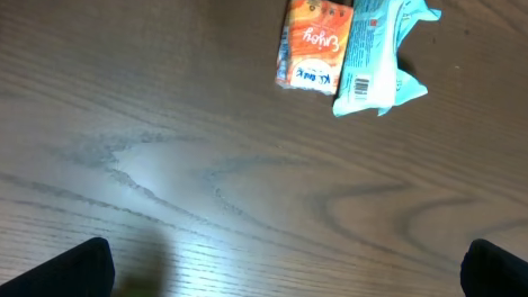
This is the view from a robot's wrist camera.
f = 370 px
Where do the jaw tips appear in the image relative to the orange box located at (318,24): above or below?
In the image, the jaw tips are below the orange box located at (318,24).
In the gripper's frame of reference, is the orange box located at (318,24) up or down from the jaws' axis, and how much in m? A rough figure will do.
Should be 0.02 meters up.
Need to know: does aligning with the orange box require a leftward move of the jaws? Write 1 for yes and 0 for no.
0
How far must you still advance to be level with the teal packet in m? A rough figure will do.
0.23 meters more.
